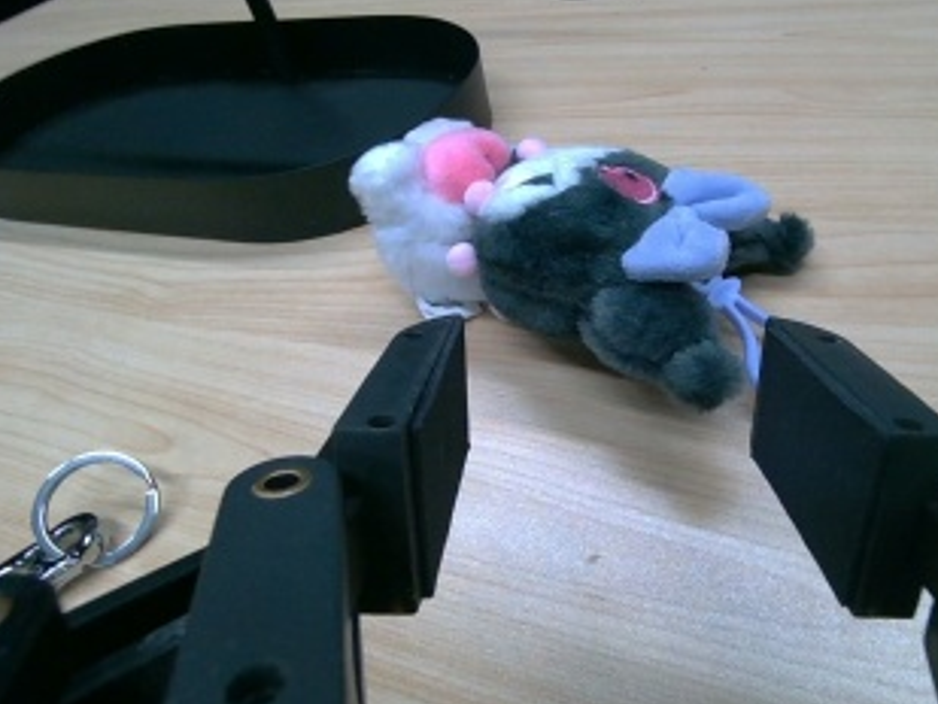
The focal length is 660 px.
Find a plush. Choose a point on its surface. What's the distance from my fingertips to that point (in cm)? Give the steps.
Where the fingertips would meet: at (608, 396), depth ≈ 11.2 cm
Plush: at (605, 244), depth ≈ 15.6 cm
Forward = object depth - fingertip depth = 15.6 - 11.2 = 4.4 cm
Right of the fingertips ≈ 0.3 cm
Down from the fingertips ≈ -3.3 cm
Distance = √(forward² + right² + down²) = √(4.4² + 0.3² + (-3.3)²) = 5.5 cm
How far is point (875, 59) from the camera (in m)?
0.301
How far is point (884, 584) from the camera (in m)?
0.077
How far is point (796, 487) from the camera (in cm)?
9.1
